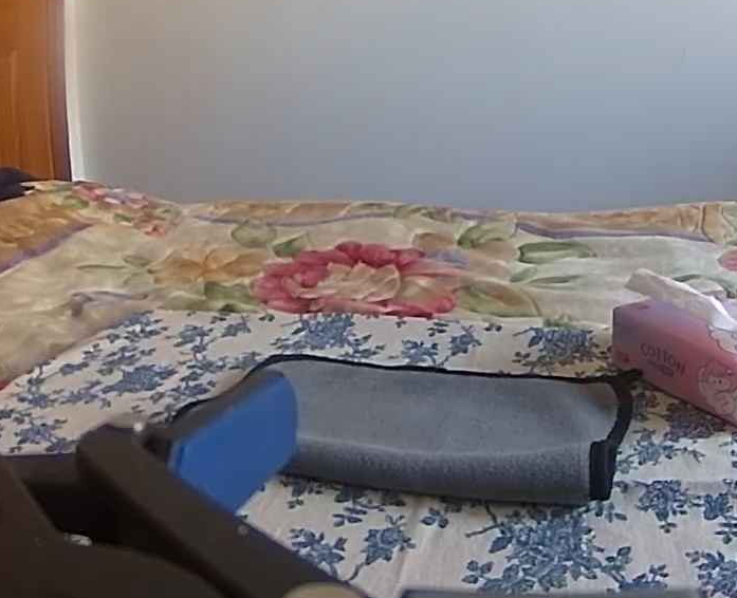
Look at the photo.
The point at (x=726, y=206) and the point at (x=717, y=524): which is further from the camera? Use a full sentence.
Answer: Out of the point at (x=726, y=206) and the point at (x=717, y=524), the one further from the camera is the point at (x=726, y=206).
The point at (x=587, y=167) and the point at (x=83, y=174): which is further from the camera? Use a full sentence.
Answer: Out of the point at (x=587, y=167) and the point at (x=83, y=174), the one further from the camera is the point at (x=83, y=174).
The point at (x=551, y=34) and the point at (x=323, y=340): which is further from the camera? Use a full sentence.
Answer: Out of the point at (x=551, y=34) and the point at (x=323, y=340), the one further from the camera is the point at (x=551, y=34).
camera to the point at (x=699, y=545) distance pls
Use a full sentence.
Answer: The camera's distance to the point at (x=699, y=545) comes out to 0.396m.
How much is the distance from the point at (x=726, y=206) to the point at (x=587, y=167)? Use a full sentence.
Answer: Taking depth into account, the point at (x=726, y=206) and the point at (x=587, y=167) are 0.770m apart.
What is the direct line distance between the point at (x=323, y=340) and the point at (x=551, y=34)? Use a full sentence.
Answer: The distance of the point at (x=323, y=340) from the point at (x=551, y=34) is about 1.256m.
